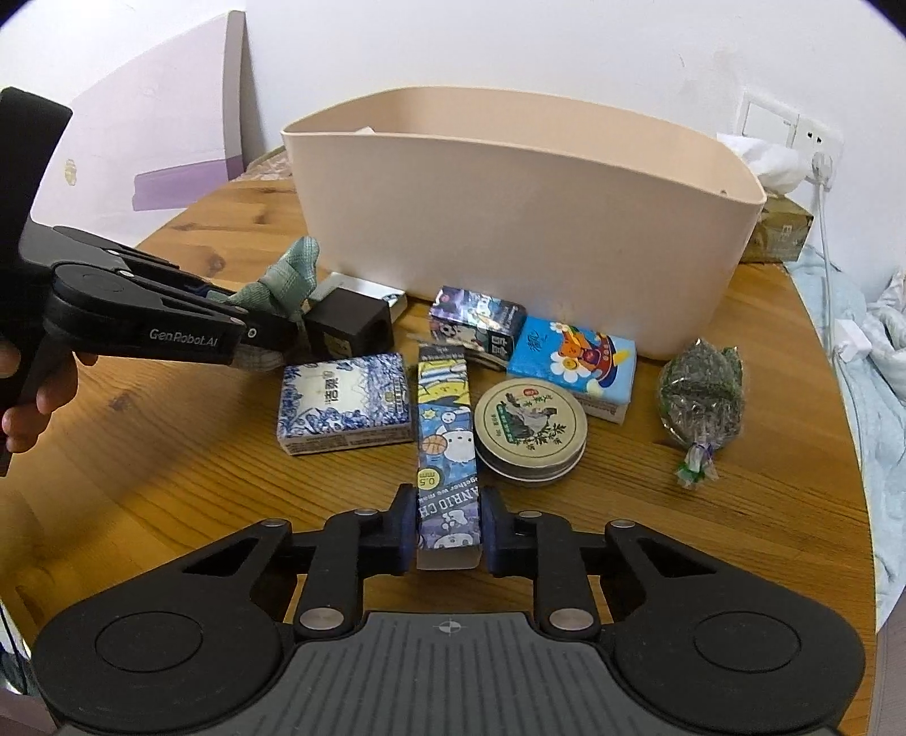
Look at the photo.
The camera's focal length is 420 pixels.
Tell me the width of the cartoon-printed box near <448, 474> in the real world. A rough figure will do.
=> 2 cm
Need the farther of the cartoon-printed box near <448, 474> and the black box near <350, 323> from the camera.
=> the black box
